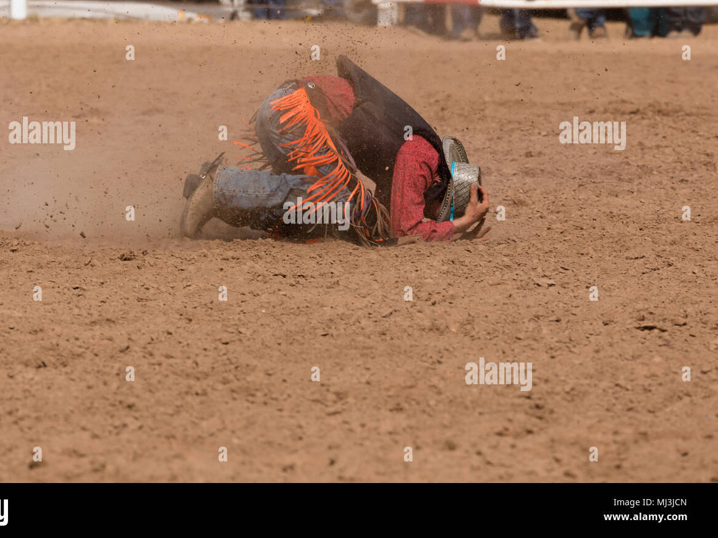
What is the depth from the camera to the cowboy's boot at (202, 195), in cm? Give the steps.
Opposite edges: (204, 162), (192, 238)
True size across the line of sight ≈ 35.1 cm
Size in the image = sqrt((204 - 192)^2 + (238 - 162)^2) = 77 px
Focal length ≈ 1730 px
Distance = focal length * true size / size in the image = 1730 * 35.1 / 77 = 788.6 cm
